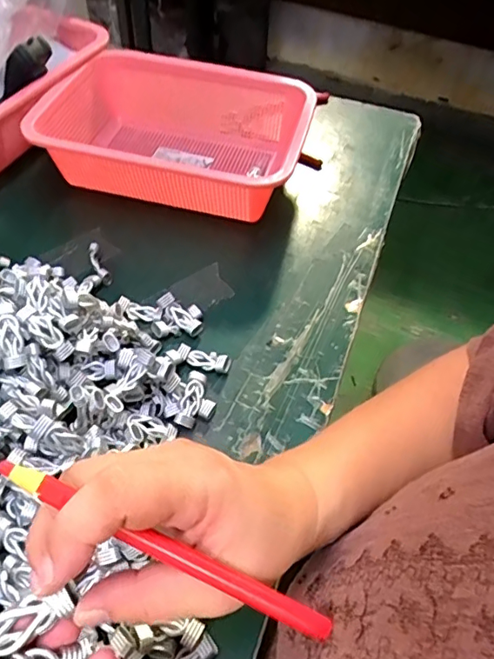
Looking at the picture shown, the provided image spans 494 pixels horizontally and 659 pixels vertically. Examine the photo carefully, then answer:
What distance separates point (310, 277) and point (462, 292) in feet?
3.714

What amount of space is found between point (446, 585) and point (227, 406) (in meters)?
0.237

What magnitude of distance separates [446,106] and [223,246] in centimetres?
172.7

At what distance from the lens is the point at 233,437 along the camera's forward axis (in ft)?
1.257

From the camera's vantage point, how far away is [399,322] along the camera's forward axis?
55.28 inches

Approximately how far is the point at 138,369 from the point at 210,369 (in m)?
0.061

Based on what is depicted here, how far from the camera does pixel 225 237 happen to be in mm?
524

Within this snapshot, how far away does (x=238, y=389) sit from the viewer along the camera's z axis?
1.340 ft

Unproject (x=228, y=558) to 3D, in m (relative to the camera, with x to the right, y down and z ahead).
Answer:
(-0.007, 0.091, 0.204)

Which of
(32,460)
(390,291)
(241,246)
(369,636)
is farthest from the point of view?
(390,291)

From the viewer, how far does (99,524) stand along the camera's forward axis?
173 mm

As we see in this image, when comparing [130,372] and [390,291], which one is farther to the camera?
[390,291]

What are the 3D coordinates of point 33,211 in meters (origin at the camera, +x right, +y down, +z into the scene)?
(-0.223, -0.123, 0.538)

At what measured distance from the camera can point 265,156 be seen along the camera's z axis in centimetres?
59.4

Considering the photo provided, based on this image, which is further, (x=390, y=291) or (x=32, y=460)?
(x=390, y=291)

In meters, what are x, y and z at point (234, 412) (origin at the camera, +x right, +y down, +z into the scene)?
(-0.010, 0.064, 0.396)

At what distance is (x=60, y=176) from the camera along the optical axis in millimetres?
540

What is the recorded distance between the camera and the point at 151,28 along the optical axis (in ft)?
5.066

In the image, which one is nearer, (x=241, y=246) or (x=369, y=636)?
(x=369, y=636)

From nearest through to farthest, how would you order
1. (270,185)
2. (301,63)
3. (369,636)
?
(369,636), (270,185), (301,63)

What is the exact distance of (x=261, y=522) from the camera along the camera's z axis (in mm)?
210

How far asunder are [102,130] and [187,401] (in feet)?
1.239

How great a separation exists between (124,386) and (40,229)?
24.6cm
